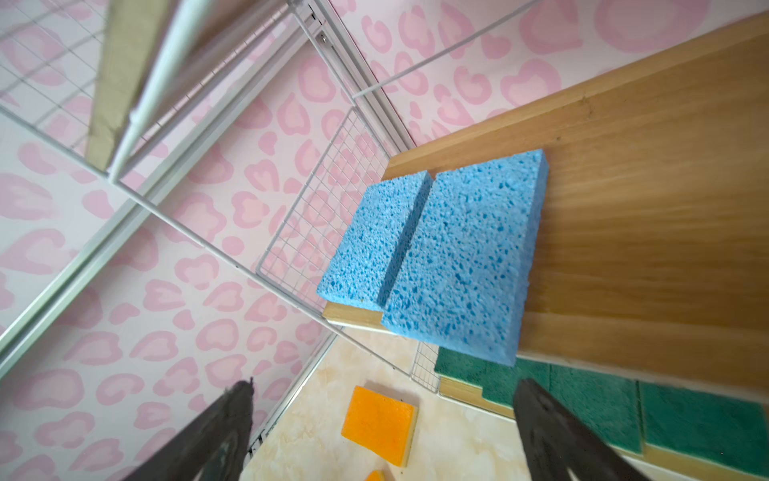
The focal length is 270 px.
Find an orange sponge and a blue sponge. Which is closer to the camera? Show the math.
Orange sponge: pixel (380, 421), depth: about 39.8 cm
Blue sponge: pixel (359, 277), depth: about 20.9 cm
Depths: 20.9 < 39.8
Answer: blue sponge
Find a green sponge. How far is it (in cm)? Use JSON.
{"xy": [695, 416], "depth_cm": 22.3}
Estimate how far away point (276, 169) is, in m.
0.500
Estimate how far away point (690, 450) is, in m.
0.215
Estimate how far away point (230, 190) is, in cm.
46.9
